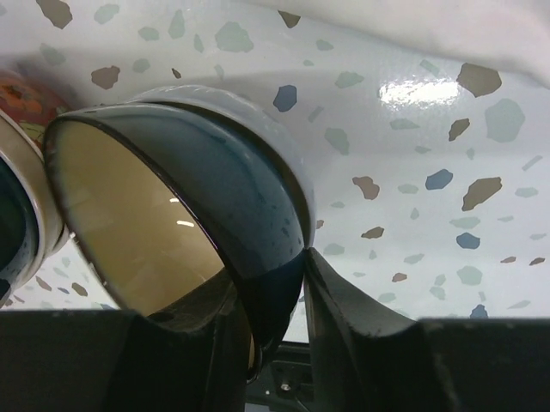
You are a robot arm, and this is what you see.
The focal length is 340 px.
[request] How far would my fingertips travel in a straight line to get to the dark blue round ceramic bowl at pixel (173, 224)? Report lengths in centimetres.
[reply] 7.0 cm
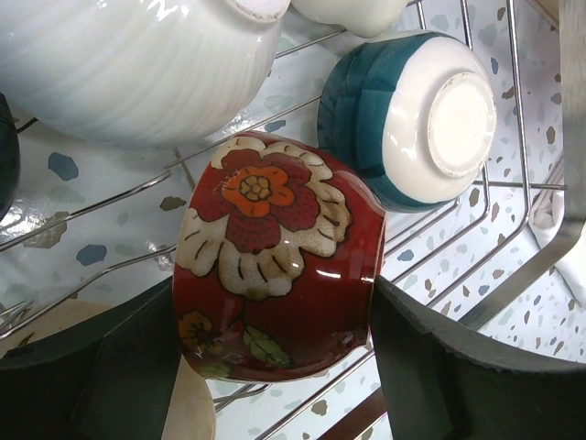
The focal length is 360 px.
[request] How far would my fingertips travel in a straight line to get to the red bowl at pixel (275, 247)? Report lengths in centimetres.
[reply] 4.6 cm
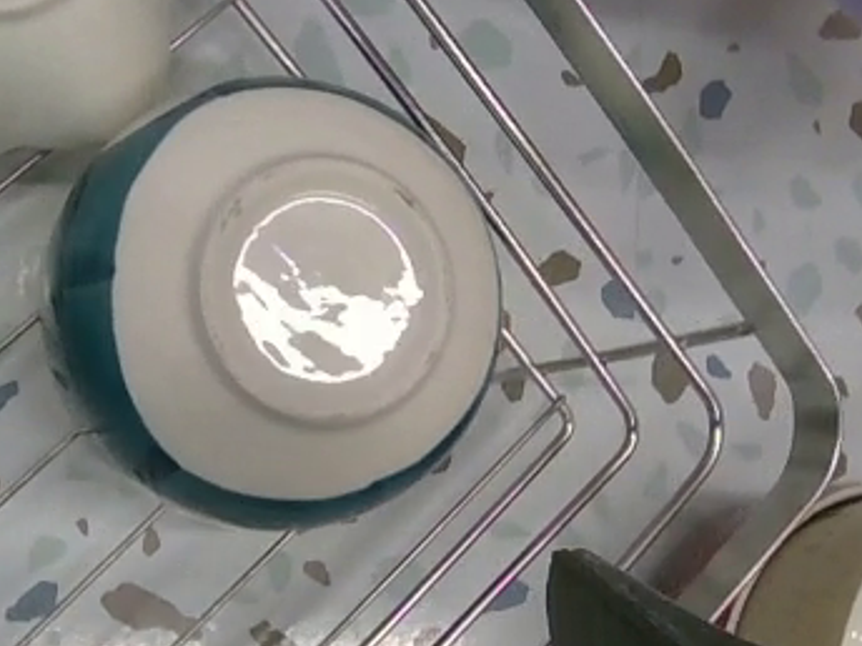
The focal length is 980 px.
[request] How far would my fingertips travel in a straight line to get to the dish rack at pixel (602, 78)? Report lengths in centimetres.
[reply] 12.9 cm
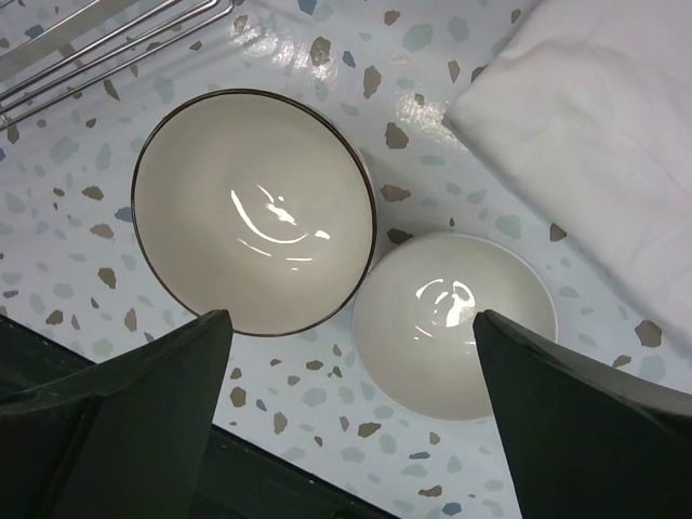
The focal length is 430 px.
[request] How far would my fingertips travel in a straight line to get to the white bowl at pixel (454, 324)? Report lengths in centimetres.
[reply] 18.1 cm
